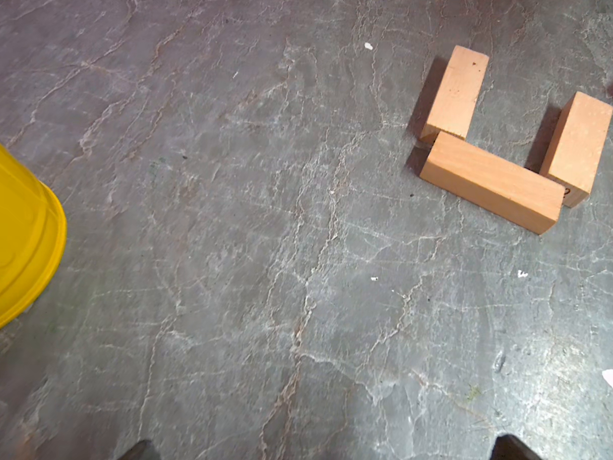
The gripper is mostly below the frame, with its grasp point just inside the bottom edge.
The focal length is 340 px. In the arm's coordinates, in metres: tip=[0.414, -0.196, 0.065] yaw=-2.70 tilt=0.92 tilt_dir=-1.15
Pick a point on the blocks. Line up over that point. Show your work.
Blocks: pixel (493, 181)
Where the gripper would land: (322, 447)
Error right in the picture ≈ 0.095 m
Error up in the picture ≈ 0.126 m
Picture right, in the arm's axes = (cos(yaw), sin(yaw)) = (cos(-2.70), sin(-2.70)) = (-0.904, -0.427)
Picture up, in the arm's axes = (-sin(yaw), cos(yaw)) = (0.427, -0.904)
Move = error right · picture right + error up · picture up = 0.095 · (-0.904, -0.427) + 0.126 · (0.427, -0.904) = (-0.032, -0.154) m
New position = tip + move = (0.414, -0.196) + (-0.032, -0.154) = (0.382, -0.350) m
Length of the move = √((-0.032)² + (-0.154)²) = 0.157 m
Lined up to begin with (within 0.02 m)? 0.157 ≥ 0.02, so no
